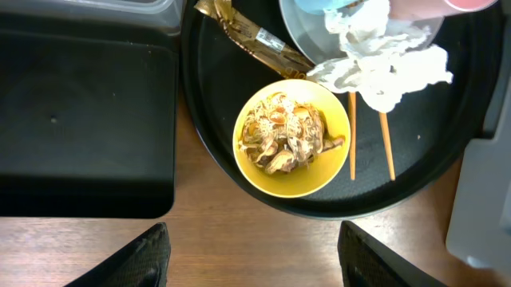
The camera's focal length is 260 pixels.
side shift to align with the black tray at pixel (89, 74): 173 mm left
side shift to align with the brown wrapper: 5 mm left
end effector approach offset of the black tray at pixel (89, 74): 201 mm
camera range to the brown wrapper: 263 mm
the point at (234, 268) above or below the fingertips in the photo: below
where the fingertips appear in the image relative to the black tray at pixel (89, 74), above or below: below
